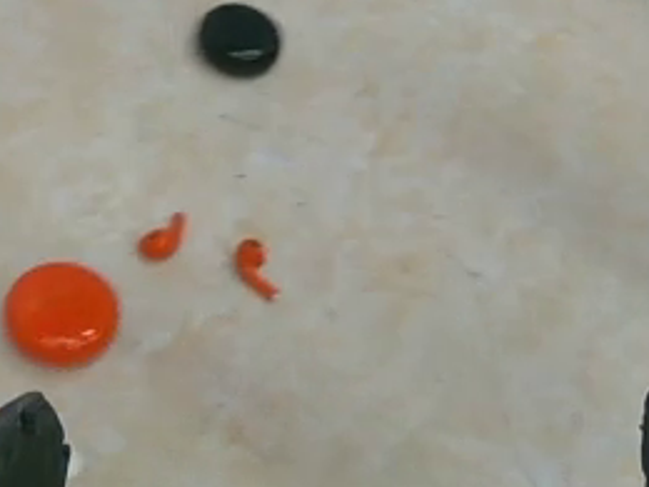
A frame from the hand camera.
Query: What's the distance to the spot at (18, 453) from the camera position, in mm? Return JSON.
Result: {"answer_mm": 128}
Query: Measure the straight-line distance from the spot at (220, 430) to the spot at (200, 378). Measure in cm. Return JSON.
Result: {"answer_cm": 2.7}
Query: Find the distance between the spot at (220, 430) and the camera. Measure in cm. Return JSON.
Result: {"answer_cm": 42.5}
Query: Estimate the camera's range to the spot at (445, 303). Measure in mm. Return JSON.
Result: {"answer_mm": 499}
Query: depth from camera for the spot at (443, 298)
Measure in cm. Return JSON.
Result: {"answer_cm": 50.1}
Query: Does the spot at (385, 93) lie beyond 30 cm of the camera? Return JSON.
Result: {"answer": true}
